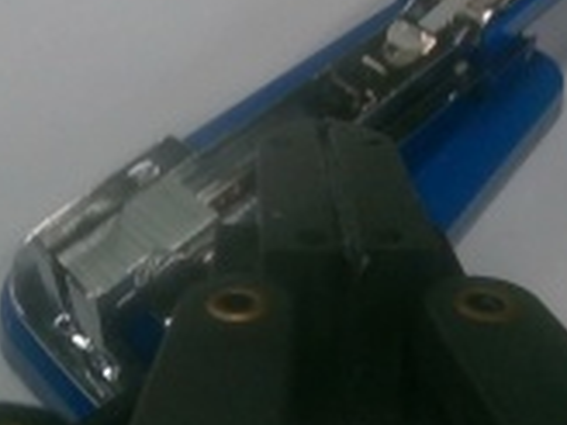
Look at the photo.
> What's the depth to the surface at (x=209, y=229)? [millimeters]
About 105 millimeters.
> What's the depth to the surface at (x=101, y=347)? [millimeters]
About 101 millimeters.
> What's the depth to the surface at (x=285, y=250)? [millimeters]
About 78 millimeters.
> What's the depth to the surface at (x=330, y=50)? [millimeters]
About 169 millimeters.
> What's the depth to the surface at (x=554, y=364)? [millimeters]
About 65 millimeters.
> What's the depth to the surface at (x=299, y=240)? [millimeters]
About 80 millimeters.
